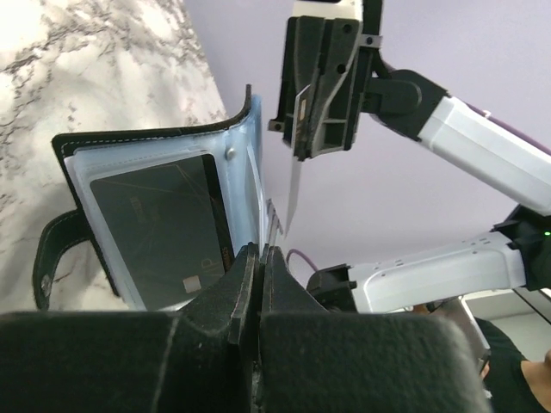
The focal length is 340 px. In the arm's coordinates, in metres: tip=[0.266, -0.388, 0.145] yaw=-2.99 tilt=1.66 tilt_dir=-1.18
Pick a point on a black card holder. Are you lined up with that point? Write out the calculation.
Black card holder: pixel (70, 230)
Spot straight below the gripper: (31, 316)
Offset right in the image ≈ -0.017 m (as if seen from straight overhead; perspective puts the point's pixel right of the landing spot)
Offset up in the image ≈ 0.047 m
Image right, in the arm's axes = (cos(yaw), sin(yaw)) = (cos(-2.99), sin(-2.99)) = (-0.989, -0.151)
Image up, in the arm's axes = (-sin(yaw), cos(yaw)) = (0.151, -0.989)
Move = offset right × image right + offset up × image up = -0.017 × (-0.989, -0.151) + 0.047 × (0.151, -0.989) = (0.024, -0.044) m
New position = tip + move = (0.266, -0.388) + (0.024, -0.044) = (0.290, -0.432) m
Length of the move = √(0.024² + (-0.044)²) = 0.050 m
Lined up (within 0.02 m)? 0.050 ≥ 0.02, so no
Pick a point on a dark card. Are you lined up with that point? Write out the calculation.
Dark card: pixel (169, 198)
Spot straight below the gripper: (31, 316)
Offset right in the image ≈ -0.026 m (as if seen from straight overhead; perspective puts the point's pixel right of the landing spot)
Offset up in the image ≈ 0.026 m
Image right, in the arm's axes = (cos(yaw), sin(yaw)) = (cos(-2.99), sin(-2.99)) = (-0.989, -0.151)
Image up, in the arm's axes = (-sin(yaw), cos(yaw)) = (0.151, -0.989)
Move = offset right × image right + offset up × image up = -0.026 × (-0.989, -0.151) + 0.026 × (0.151, -0.989) = (0.030, -0.022) m
New position = tip + move = (0.266, -0.388) + (0.030, -0.022) = (0.296, -0.410) m
Length of the move = √(0.030² + (-0.022)²) = 0.037 m
Lined up (within 0.02 m)? 0.037 ≥ 0.02, so no
